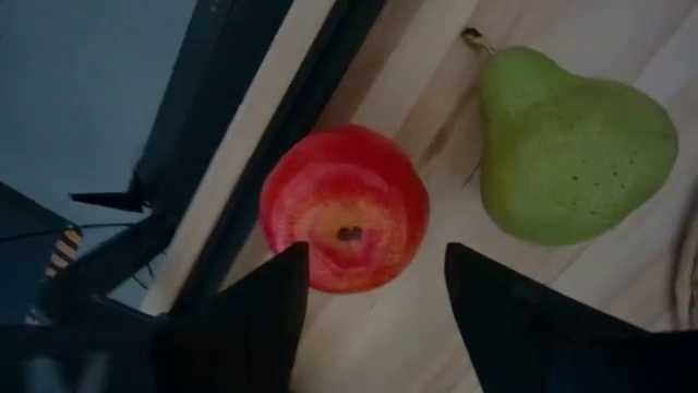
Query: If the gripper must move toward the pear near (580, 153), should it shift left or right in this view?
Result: right
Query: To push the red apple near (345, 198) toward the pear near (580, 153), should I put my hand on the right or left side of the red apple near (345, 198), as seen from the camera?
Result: left
